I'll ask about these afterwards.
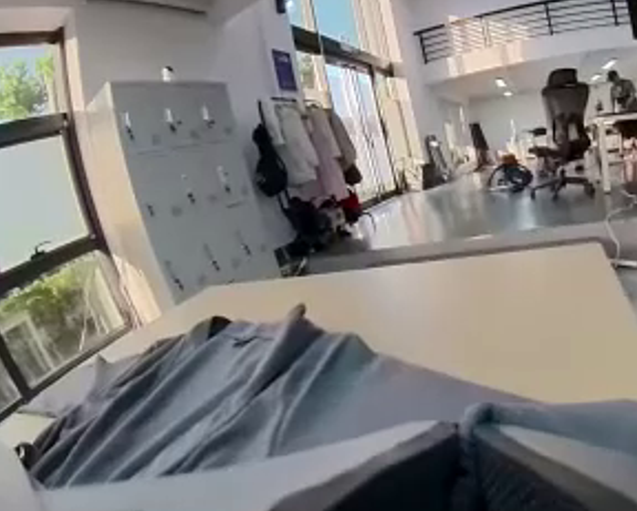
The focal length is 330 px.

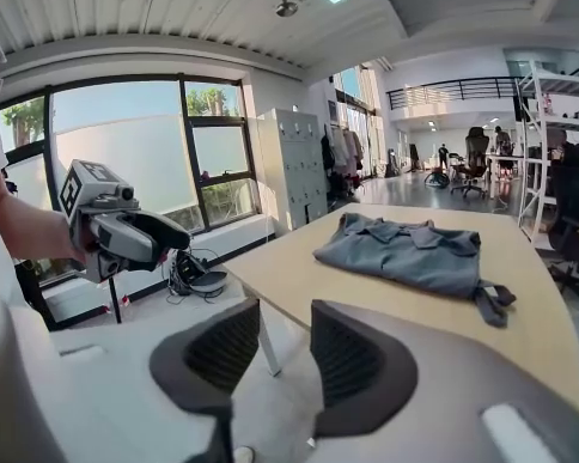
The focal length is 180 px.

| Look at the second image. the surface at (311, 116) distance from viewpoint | 2.45 m |
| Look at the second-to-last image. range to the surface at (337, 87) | 4.95 m |
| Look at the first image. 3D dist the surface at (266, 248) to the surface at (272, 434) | 2.48 m |
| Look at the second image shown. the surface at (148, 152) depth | 1.72 m |
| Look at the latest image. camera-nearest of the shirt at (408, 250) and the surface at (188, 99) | the shirt at (408, 250) |
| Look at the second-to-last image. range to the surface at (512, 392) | 0.22 m |
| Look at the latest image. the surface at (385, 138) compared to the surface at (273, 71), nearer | the surface at (273, 71) |
